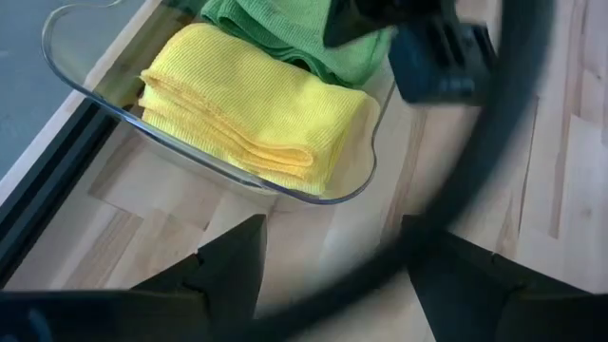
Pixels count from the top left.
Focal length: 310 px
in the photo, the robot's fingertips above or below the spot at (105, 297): above
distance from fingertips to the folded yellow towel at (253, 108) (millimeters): 135
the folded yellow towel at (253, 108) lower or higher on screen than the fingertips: higher
